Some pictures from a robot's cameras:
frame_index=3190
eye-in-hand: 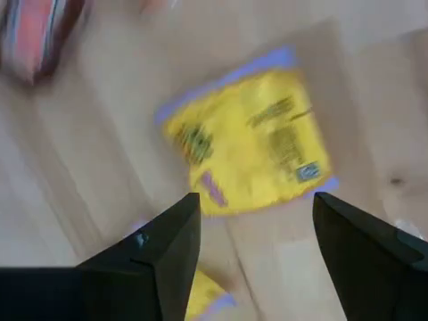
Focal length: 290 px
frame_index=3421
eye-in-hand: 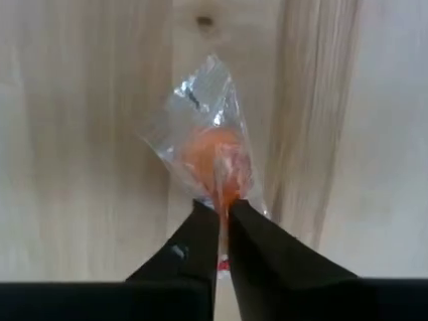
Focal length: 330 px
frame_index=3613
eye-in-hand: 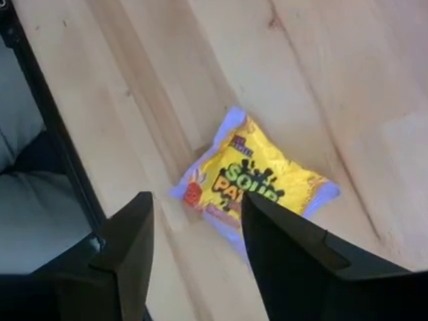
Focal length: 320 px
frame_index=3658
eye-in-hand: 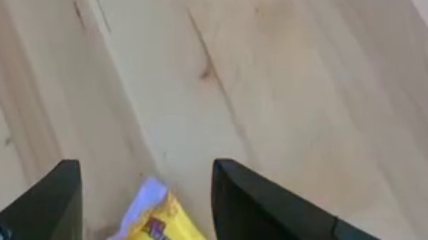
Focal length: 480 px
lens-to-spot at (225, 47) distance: 23.3 cm
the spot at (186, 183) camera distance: 23.0 cm
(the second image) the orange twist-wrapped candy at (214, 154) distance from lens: 10.4 cm
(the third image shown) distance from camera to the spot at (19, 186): 47.5 cm
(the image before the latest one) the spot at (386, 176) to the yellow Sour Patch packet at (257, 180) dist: 7.1 cm
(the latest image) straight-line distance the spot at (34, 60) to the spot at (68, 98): 3.0 cm
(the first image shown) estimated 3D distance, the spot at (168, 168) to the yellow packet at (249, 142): 5.4 cm
